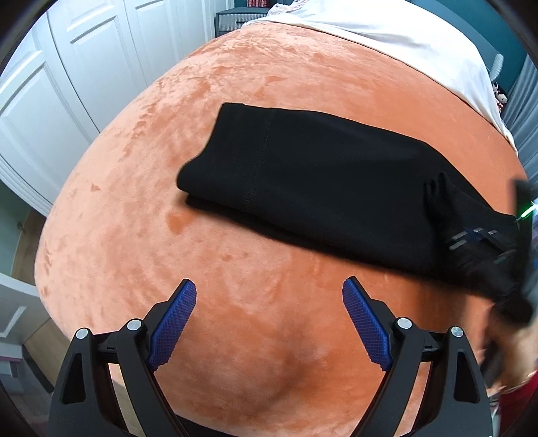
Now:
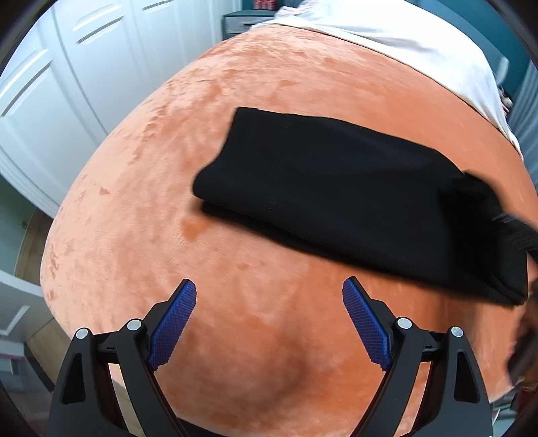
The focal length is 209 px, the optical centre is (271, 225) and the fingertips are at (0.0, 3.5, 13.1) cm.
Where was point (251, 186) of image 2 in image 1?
[234, 178]
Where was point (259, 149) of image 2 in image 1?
[243, 143]
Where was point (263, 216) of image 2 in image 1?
[244, 207]
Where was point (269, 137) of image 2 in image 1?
[253, 131]
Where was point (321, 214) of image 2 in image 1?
[303, 204]
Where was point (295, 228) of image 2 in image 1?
[276, 218]
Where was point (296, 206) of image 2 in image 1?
[277, 197]
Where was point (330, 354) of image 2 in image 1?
[313, 345]
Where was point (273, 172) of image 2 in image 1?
[257, 165]
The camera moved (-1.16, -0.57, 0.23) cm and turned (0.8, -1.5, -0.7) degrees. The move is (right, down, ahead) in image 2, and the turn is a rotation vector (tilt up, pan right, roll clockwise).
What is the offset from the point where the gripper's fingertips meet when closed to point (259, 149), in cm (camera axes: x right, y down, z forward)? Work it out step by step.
In image 1: (243, 143)
Lens distortion: small
With the camera's turn undone = (243, 143) rotated by (-0.8, 1.5, 0.7) degrees = (250, 146)
Parallax in x = 250 − 259 = -9 px, too small to triangulate
Estimated depth ≈ 22.6 cm
Right of the camera ≈ -1.3 cm
Down from the camera ≈ -8.7 cm
Offset = (right, down, depth) − fingertips = (-1.3, -8.7, 22.6) − (0.0, 3.5, 13.1) = (-1.3, -12.2, 9.5) cm
Would the fingertips close on that exact spot? no
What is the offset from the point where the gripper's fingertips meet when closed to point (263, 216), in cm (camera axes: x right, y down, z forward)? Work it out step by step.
In image 1: (244, 207)
Lens distortion: small
With the camera's turn undone = (244, 207) rotated by (-0.8, 1.5, 0.7) degrees = (250, 210)
Parallax in x = 250 − 263 = -13 px
Pixels from centre = 250 − 271 = -21 px
Depth = (focal length × move right − pixels from centre × move ahead) / parallax = (209 × (-1.16) − (-21) × 0.23) / (-13) = (-242.44 − (-4.83)) / (-13) = -237.61 / (-13) = 18.3 cm
Right of the camera = (x − centre x) × depth / focal length = (263 − 271) × 18.3 / 209 = -0.7 cm
Down from the camera = (y − centre y) × depth / focal length = (216 − 225) × 18.3 / 209 = -0.8 cm
Offset = (right, down, depth) − fingertips = (-0.7, -0.8, 18.3) − (0.0, 3.5, 13.1) = (-0.7, -4.3, 5.2) cm
Would the fingertips close on that exact spot? no
